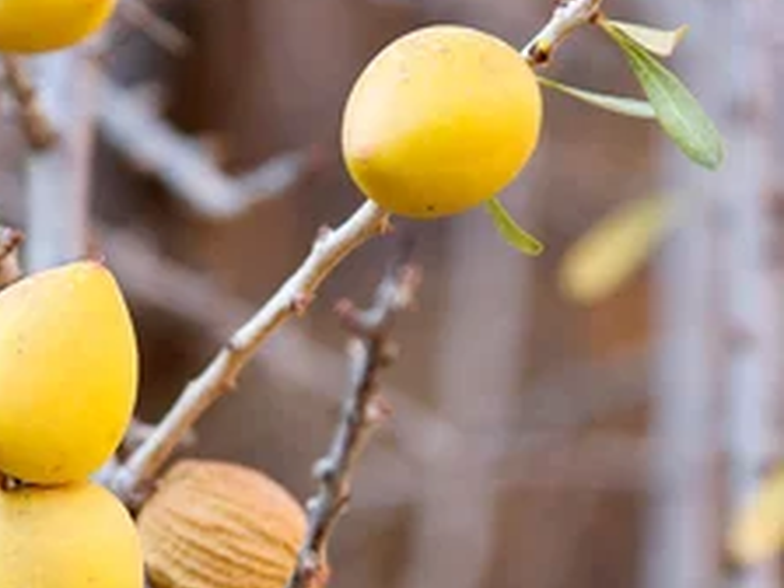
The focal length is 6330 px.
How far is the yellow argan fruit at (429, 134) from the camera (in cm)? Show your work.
Opposite edges: (341, 123), (542, 123)
Real size ≈ 2.4 cm
Size in the image = 542 - 341 = 201 px
Distance = focal length · real size / size in the image = 6330 · 2.4 / 201 = 75.6 cm
